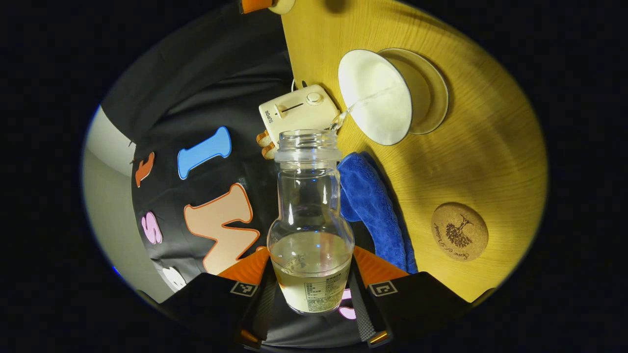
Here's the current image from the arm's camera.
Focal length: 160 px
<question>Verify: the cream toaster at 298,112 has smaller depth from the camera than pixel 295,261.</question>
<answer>No</answer>
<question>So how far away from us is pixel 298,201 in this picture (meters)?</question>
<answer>About 0.088 m</answer>
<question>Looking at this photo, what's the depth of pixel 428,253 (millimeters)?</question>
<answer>About 211 mm</answer>
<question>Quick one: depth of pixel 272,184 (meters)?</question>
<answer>About 0.521 m</answer>
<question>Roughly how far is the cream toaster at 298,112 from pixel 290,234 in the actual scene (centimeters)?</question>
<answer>About 30.5 cm</answer>
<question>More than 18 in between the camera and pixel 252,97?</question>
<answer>Yes</answer>
